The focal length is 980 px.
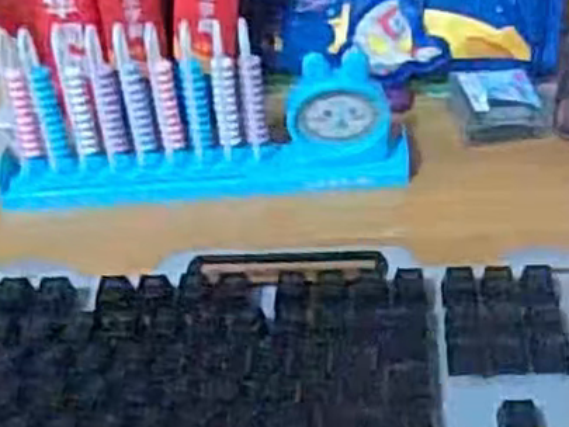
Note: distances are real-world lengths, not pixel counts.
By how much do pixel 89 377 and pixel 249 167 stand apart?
0.200m

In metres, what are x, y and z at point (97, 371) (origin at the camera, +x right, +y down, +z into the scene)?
(-0.081, 0.069, 0.442)

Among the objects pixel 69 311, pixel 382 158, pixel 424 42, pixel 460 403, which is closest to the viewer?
pixel 460 403

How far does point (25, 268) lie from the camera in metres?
0.502

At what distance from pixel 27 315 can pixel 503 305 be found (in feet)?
0.728

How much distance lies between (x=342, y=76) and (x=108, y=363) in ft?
0.741

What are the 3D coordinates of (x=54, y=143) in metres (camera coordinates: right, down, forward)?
(-0.135, -0.041, 0.604)

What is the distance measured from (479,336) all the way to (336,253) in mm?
92

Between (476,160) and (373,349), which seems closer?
(373,349)

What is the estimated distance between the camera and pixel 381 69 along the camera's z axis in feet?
2.159

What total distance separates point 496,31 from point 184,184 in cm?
23.0

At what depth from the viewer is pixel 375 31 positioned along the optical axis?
65.6cm

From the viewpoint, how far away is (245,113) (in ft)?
1.961

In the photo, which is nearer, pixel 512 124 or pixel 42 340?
pixel 42 340

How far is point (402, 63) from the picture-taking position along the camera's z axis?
2.158 ft

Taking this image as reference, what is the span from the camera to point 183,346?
0.450 m

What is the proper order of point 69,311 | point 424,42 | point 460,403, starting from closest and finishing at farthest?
point 460,403, point 69,311, point 424,42

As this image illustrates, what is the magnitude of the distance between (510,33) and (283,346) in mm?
307

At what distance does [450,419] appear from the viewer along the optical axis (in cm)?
41.3

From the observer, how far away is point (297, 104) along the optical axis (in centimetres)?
58.3

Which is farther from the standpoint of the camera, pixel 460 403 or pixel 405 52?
pixel 405 52

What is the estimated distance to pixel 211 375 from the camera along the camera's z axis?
1.433ft

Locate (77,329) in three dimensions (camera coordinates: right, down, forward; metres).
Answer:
(-0.093, 0.053, 0.462)
